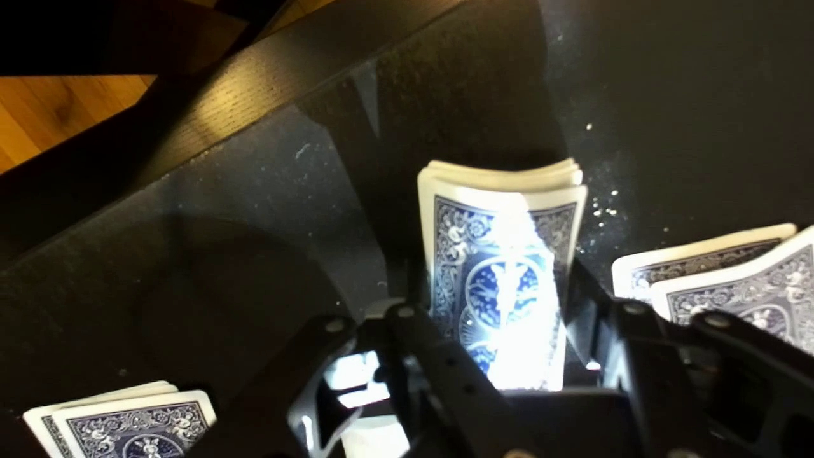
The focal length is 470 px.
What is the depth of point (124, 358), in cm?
18.2
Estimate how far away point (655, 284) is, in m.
0.170
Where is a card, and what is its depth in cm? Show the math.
Position in the image: (654, 266)
Edge pixels: (614, 285), (765, 252)
Apparent span = √((765 − 614)² + (285 − 252)²) = 155 px
Actual span ≈ 5.3 cm
Depth = focal length × actual span / apparent span = 470 × 5.3 / 155 = 16.1 cm
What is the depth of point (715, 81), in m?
0.146
